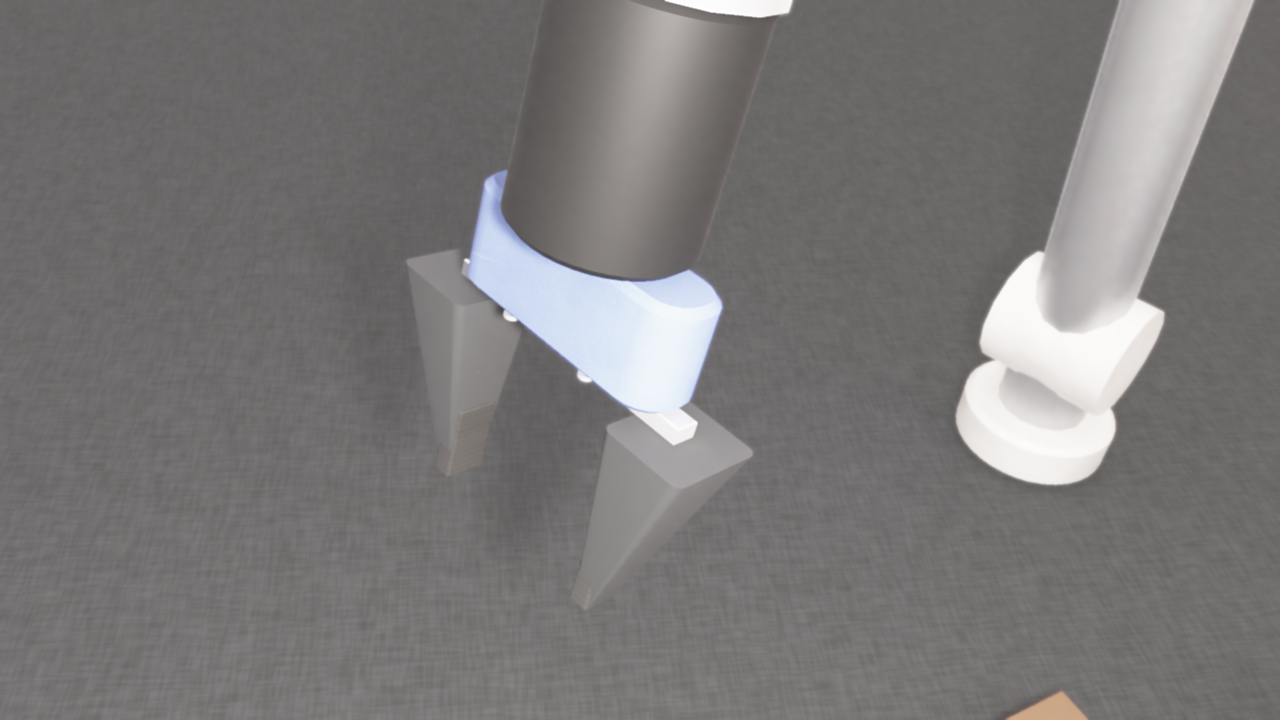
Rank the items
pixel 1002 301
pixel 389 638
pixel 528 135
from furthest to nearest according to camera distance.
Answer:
pixel 1002 301, pixel 389 638, pixel 528 135

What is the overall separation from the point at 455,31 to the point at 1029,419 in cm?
83.7

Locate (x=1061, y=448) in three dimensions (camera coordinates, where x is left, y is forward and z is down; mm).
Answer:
(-296, 782, 62)

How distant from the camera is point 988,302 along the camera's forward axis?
0.976 metres

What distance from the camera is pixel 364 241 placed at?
3.168 ft

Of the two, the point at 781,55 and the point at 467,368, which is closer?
the point at 467,368

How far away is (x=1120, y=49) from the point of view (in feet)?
2.001

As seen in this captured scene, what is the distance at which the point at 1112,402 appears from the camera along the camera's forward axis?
78.1 cm

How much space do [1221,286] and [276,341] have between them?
836 millimetres

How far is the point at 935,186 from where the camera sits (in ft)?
3.698

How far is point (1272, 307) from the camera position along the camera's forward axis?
1008 mm

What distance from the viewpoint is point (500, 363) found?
0.374 metres

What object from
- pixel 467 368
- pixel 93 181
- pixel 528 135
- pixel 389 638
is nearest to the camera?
pixel 528 135

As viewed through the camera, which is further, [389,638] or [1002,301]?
[1002,301]

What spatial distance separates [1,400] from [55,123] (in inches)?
16.09

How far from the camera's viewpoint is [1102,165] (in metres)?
0.653

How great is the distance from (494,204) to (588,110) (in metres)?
0.065

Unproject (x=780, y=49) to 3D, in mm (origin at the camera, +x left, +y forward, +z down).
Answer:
(-171, 1356, -378)

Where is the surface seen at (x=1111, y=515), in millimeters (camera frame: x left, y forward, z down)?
(-332, 785, 110)

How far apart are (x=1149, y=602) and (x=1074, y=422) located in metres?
0.135

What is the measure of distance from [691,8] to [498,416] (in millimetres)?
577

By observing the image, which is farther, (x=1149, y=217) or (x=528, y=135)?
(x=1149, y=217)

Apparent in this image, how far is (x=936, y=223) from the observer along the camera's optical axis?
1.071 metres
